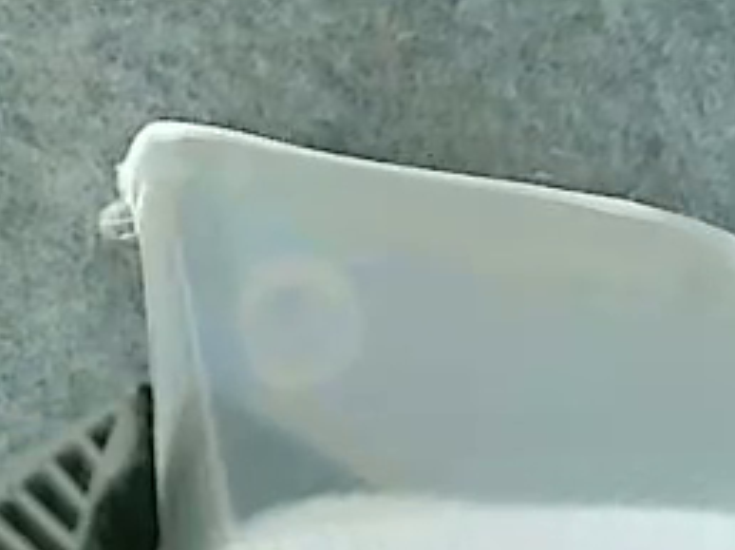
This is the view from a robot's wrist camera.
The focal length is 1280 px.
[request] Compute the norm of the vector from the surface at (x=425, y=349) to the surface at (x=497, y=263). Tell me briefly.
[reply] Between the surface at (x=425, y=349) and the surface at (x=497, y=263), the distance is 31 millimeters.
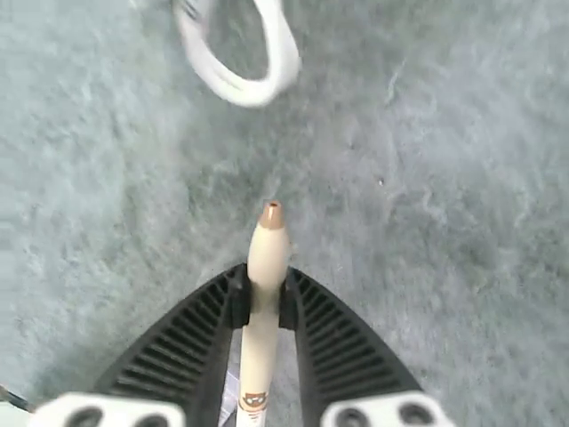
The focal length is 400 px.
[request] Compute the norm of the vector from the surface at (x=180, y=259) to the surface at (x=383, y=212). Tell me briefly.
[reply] Between the surface at (x=180, y=259) and the surface at (x=383, y=212), the distance is 126 millimeters.
